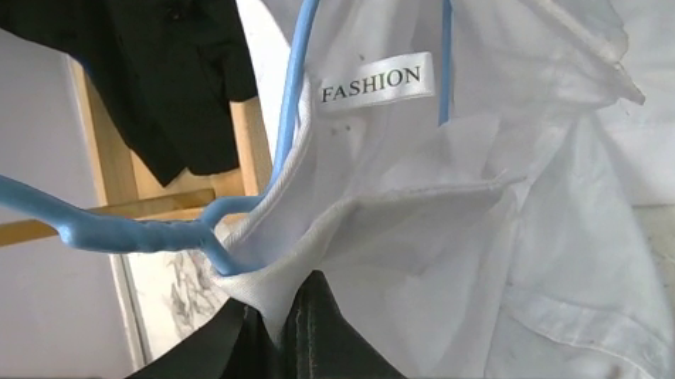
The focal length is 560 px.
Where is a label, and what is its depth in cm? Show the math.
Location: (399, 78)
Endpoints: (371, 63), (378, 104)
Apparent span = √((378 − 371)² + (104 − 63)²) = 42 px
Actual span ≈ 1.2 cm
Depth = focal length × actual span / apparent span = 560 × 1.2 / 42 = 16.0 cm
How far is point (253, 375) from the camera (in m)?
0.080
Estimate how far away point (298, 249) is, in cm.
11.8
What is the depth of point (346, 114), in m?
0.165
